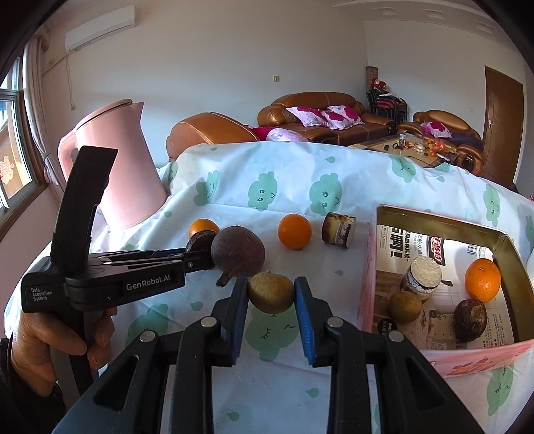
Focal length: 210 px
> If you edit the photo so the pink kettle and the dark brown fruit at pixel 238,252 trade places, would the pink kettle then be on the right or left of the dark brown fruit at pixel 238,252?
right
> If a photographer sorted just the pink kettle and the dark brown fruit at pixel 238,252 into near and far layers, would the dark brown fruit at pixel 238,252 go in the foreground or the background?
the foreground
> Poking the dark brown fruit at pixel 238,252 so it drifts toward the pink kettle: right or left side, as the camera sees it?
right
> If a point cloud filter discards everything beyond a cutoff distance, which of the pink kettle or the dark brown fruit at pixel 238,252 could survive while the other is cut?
the dark brown fruit
